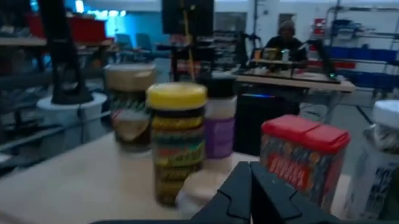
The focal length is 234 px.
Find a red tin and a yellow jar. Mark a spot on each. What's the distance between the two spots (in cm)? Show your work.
Red tin: pixel (303, 165), depth ≈ 18.0 cm
Yellow jar: pixel (177, 133), depth ≈ 18.6 cm
Difference in the image plane ≈ 10.3 cm
Depth difference = 18.6 − 18.0 = 0.6 cm
Total distance = √(difference in the image plane² + depth difference²) = √(10.3² + 0.6²) = 10.3 cm
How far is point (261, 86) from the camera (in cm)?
233.9
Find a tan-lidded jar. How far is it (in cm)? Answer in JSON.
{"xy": [130, 108], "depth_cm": 27.3}
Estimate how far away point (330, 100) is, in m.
2.41
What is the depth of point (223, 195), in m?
0.07
